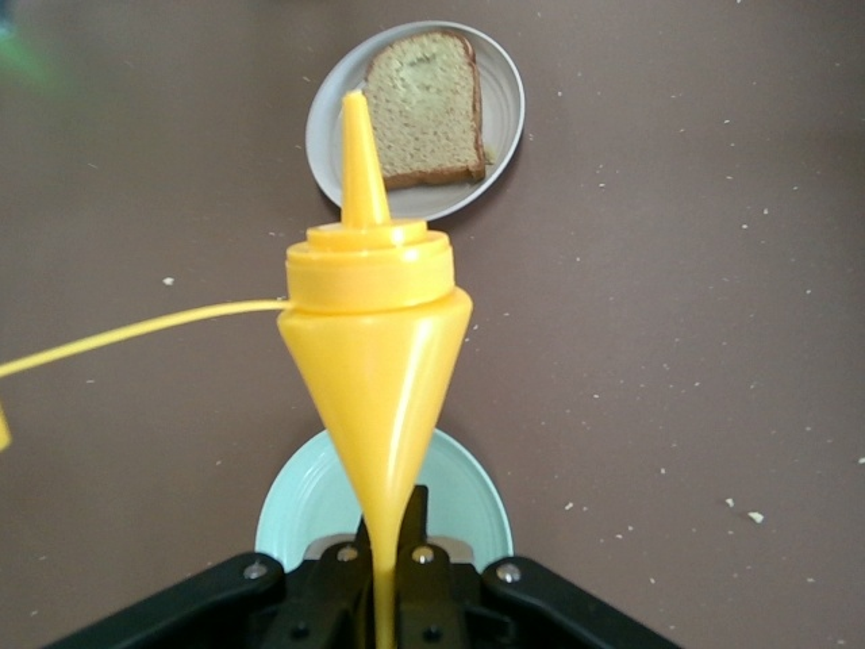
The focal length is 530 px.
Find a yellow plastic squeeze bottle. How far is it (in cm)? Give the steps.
Position in the image: (373, 323)
Edges: (291, 352), (447, 388)
Span in pixels = √((447 - 291)² + (388 - 352)²) = 160 px
True span ≈ 3.7 cm
Depth = focal length × true span / span in pixels = 530 × 3.7 / 160 = 12.3 cm
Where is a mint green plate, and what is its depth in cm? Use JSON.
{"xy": [311, 503], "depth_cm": 41.8}
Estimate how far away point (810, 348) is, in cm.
36.3
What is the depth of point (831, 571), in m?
0.33
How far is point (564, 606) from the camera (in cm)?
9.8
